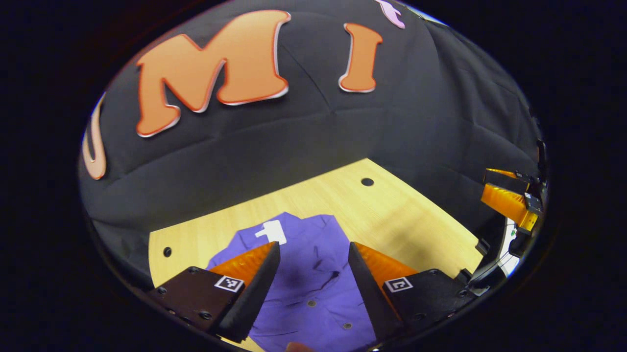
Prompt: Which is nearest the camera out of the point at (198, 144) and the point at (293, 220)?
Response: The point at (198, 144).

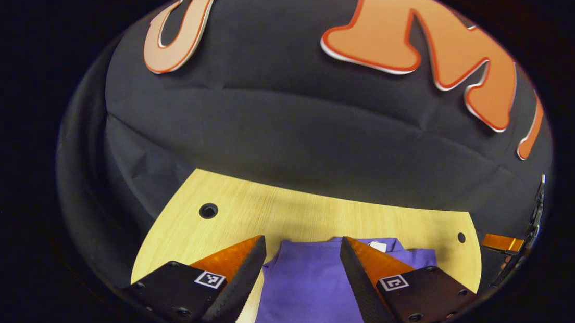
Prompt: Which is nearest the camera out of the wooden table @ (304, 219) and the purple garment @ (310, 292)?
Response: The purple garment.

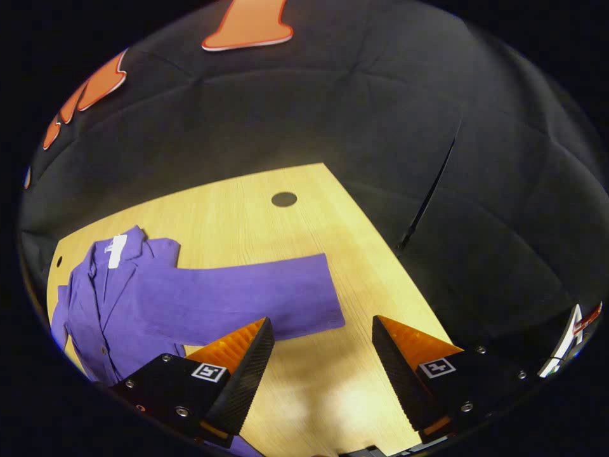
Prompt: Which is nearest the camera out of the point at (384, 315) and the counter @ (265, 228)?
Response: The point at (384, 315).

